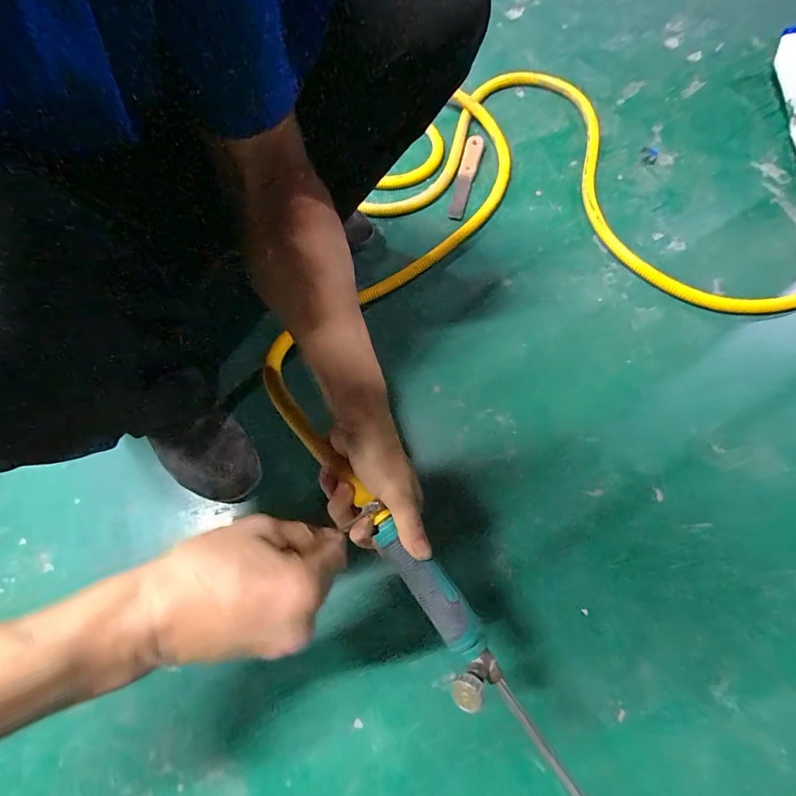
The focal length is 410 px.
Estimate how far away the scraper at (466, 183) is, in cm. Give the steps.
Opposite edges: (478, 134), (452, 220)
Physical size ≈ 15.1 cm
Size in pixels = √((478 − 452)² + (220 − 134)²) = 90 px
Distance = focal length × physical size ÷ size in pixels = 410 × 15.1 ÷ 90 = 68.8 cm
